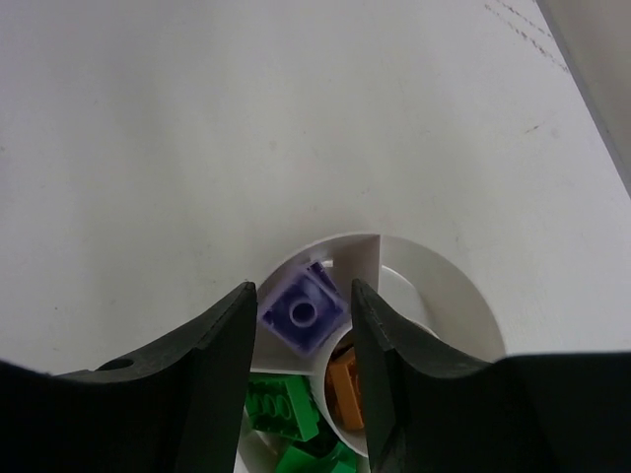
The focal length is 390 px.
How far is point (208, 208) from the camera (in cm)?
29.2
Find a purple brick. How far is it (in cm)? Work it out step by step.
Pixel: (303, 310)
Endpoints: (278, 335), (331, 282)
Apparent span = sqrt((331 - 278)^2 + (335 - 282)^2) = 75 px
Actual span: about 4.1 cm
Distance from the camera = focal length * actual span / apparent span = 390 * 4.1 / 75 = 21.3 cm
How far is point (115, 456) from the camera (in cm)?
5.0
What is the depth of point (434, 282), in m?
0.230
